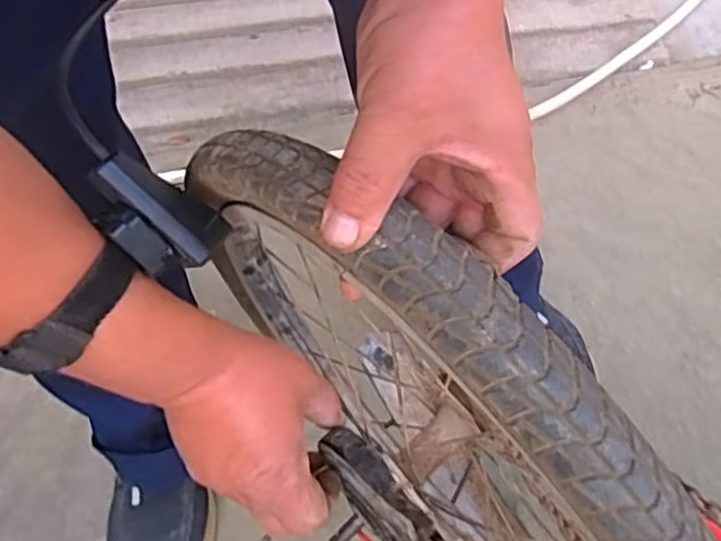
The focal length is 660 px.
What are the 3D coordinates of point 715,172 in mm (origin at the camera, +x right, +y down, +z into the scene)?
(576, -158, 989)

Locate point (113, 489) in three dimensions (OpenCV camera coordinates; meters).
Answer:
(-0.268, 0.243, 0.831)

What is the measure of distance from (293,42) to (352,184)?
1.041 meters

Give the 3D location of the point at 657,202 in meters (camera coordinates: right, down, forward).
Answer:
(0.468, -0.106, 0.979)

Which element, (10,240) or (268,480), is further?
(268,480)

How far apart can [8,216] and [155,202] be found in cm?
6.9

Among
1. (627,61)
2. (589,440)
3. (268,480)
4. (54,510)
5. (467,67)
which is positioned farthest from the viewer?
(627,61)

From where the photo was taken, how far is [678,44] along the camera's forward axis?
1156 mm

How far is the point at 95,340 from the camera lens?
1.112 feet

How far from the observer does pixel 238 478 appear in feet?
1.312

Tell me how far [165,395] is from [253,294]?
19.5 centimetres

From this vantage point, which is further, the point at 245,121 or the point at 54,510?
the point at 245,121

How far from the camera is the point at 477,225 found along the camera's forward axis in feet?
0.987

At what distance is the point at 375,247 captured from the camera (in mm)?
263

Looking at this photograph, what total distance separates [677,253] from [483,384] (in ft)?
2.610

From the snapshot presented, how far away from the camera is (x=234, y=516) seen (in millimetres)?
803

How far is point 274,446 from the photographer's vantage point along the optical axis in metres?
0.399

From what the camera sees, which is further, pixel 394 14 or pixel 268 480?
pixel 268 480

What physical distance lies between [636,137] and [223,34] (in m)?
0.760

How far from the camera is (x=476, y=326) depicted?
24.2 centimetres

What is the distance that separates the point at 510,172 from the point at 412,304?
0.228 feet

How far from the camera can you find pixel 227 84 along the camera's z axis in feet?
3.907

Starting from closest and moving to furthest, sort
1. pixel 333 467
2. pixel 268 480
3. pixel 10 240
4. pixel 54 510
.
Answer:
1. pixel 10 240
2. pixel 268 480
3. pixel 333 467
4. pixel 54 510
